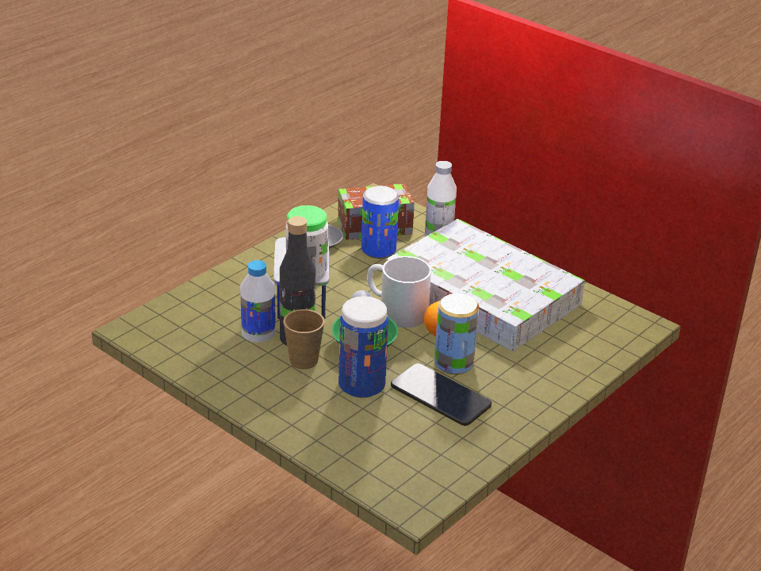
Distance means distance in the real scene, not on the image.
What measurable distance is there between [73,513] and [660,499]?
134.1 centimetres

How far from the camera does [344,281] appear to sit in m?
2.380

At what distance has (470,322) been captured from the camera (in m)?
2.105

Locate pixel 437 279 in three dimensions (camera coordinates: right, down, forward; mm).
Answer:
(99, -10, 2299)

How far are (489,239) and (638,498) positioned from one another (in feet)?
2.616

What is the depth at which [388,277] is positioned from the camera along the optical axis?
222.7 centimetres

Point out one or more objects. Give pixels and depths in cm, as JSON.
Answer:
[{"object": "jar", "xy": [363, 346], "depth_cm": 203.9}, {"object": "can", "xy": [380, 222], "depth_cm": 239.9}]

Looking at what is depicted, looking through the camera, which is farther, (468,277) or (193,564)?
(193,564)

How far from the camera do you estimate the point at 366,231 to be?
7.945 feet

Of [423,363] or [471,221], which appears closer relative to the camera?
[423,363]

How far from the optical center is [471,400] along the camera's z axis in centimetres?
209.5

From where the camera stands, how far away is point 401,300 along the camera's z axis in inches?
88.00

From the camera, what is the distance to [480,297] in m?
2.256

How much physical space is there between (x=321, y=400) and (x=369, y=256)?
0.437 meters

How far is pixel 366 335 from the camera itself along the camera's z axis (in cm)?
202.6

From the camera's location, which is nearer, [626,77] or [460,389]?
[460,389]

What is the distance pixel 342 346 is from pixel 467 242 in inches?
17.45

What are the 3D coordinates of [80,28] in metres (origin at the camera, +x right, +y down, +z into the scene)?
(-1.231, -1.055, 5.382)
